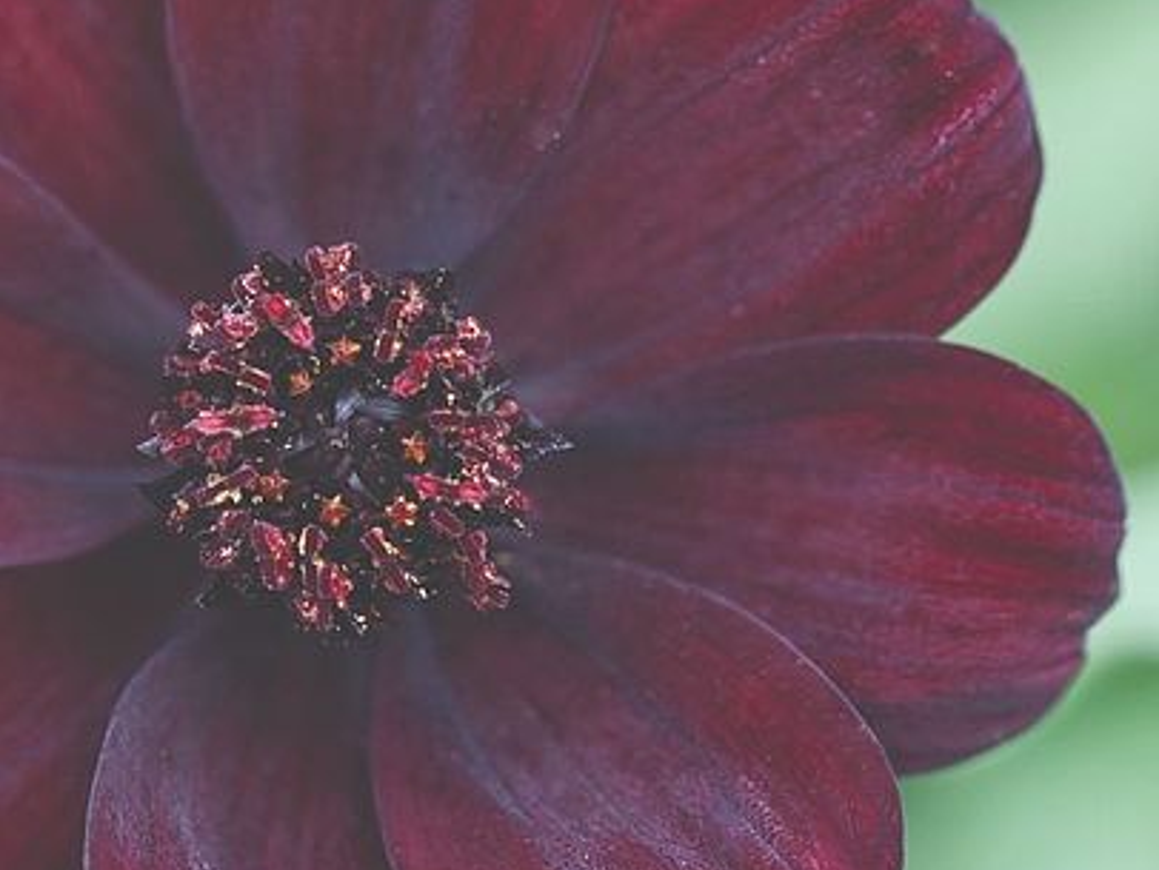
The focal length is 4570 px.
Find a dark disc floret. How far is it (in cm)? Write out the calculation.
Position in the image: (341, 443)
Opposite edges: (189, 326), (509, 583)
Span in the image = √((509 - 189)² + (583 - 326)²) = 410 px
True span ≈ 1.2 cm
Depth = focal length × true span / span in the image = 4570 × 1.2 / 410 = 13.4 cm
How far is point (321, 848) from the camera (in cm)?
12.7
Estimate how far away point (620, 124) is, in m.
0.130
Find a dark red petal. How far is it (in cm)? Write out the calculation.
Position in the image: (872, 520)
Opposite edges: (580, 435), (1111, 600)
Span in the image = √((1111 - 580)² + (600 - 435)²) = 556 px
True span ≈ 1.5 cm
Depth = focal length × true span / span in the image = 4570 × 1.5 / 556 = 12.3 cm
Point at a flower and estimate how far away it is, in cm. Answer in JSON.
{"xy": [363, 446], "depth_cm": 13.1}
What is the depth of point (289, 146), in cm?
13.2
